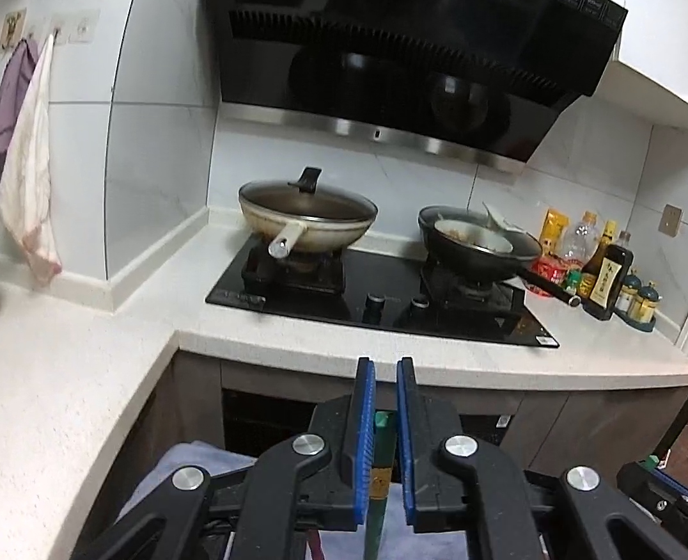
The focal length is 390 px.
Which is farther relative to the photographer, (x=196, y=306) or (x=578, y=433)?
(x=578, y=433)

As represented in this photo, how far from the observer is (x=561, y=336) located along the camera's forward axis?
2.751 feet

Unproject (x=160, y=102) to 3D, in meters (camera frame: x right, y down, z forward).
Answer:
(-0.371, -0.343, 0.661)

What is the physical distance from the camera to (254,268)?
2.796 ft

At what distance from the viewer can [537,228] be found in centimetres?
117.4

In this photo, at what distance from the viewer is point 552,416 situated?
743 mm

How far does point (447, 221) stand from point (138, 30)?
82.0cm

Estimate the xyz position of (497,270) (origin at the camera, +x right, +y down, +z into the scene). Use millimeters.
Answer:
(339, -20, 828)

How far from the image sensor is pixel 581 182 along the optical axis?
1115mm

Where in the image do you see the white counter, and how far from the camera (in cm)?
[64,381], 43.7 cm

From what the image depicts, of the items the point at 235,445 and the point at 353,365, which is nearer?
the point at 353,365

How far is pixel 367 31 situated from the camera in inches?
28.43

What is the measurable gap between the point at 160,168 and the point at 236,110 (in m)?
0.352

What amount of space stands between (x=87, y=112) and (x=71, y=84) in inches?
2.59

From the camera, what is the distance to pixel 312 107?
0.959 metres

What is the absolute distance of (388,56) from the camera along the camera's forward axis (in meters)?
0.819

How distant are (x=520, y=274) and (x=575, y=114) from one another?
0.682m

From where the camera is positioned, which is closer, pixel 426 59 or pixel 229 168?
pixel 426 59
